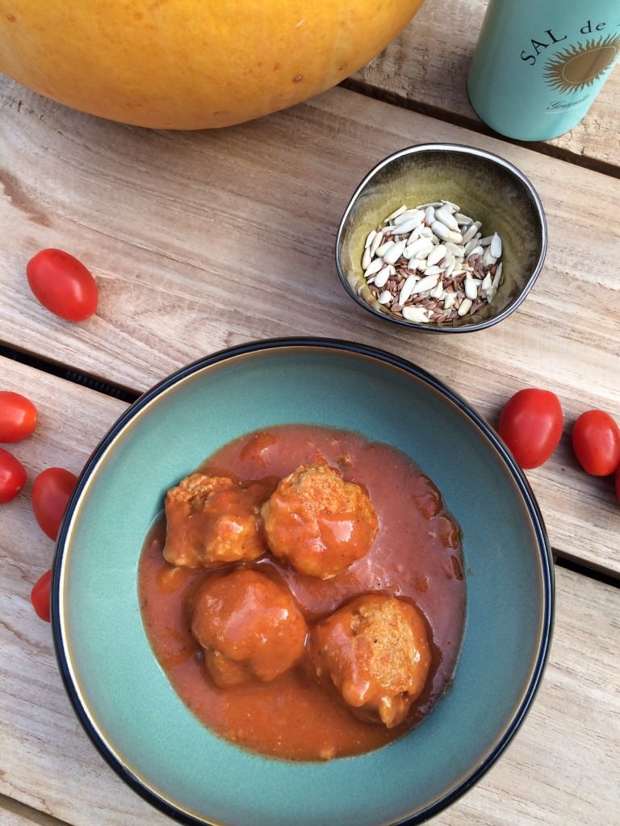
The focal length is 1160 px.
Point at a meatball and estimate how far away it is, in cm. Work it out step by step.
Position in the image: (373, 657)
Opposite edges: (349, 602), (403, 719)
Span in pixels = sqrt((403 - 349)^2 + (719 - 602)^2) = 129 px
Real span ≈ 5.0 cm
Distance = focal length * real span / span in pixels = 1160 * 5.0 / 129 = 45.0 cm
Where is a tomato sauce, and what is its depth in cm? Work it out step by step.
Position in the image: (386, 569)
Opposite edges: (217, 732), (413, 465)
Span in pixels = sqrt((413 - 217)^2 + (732 - 465)^2) = 331 px
Real span ≈ 13.4 cm
Distance = focal length * real span / span in pixels = 1160 * 13.4 / 331 = 47.0 cm
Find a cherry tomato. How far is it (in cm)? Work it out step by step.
Position in the image: (531, 425)
Opposite edges: (528, 469), (535, 387)
Span in pixels = sqrt((535 - 528)^2 + (469 - 387)^2) = 82 px
Real span ≈ 3.4 cm
Distance = focal length * real span / span in pixels = 1160 * 3.4 / 82 = 48.1 cm
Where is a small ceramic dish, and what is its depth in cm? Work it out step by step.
Position in the image: (473, 200)
Opposite edges: (342, 216), (546, 230)
Span in pixels = sqrt((546 - 342)^2 + (230 - 216)^2) = 204 px
Real span ≈ 8.5 cm
Distance = focal length * real span / span in pixels = 1160 * 8.5 / 204 = 48.3 cm
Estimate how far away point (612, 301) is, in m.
0.506
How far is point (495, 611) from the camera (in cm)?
46.1
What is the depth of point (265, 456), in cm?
47.8
